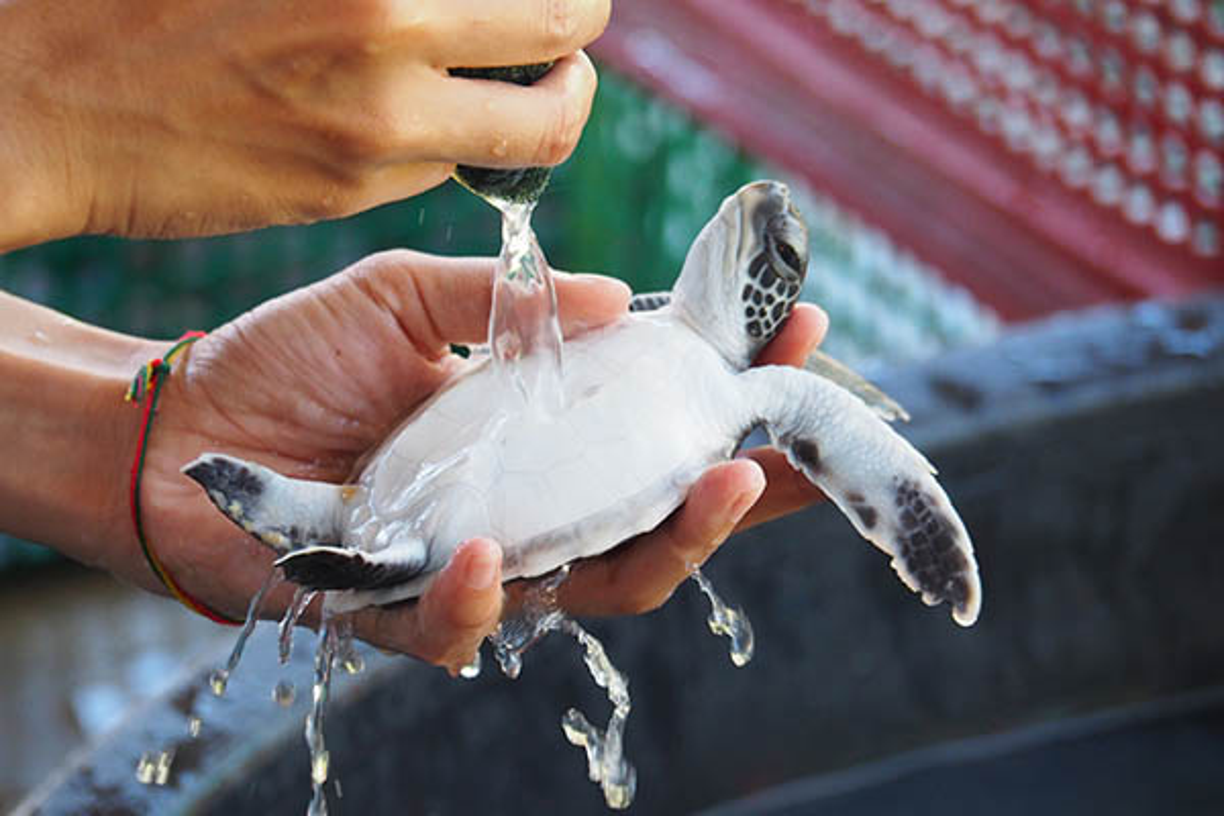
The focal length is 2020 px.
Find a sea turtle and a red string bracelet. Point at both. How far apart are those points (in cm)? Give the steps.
Sea turtle: pixel (613, 445), depth ~ 42.7 cm
Red string bracelet: pixel (149, 400), depth ~ 46.4 cm
Gap across the image ~ 10.7 cm
Depth gap = 46.4 - 42.7 = 3.7 cm
Straight-line distance = sqrt(gap across the image**2 + depth gap**2) = sqrt(10.7**2 + 3.7**2) = 11.3 cm
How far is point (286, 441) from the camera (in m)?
0.460
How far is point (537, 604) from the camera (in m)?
0.424
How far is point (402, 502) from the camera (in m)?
0.423
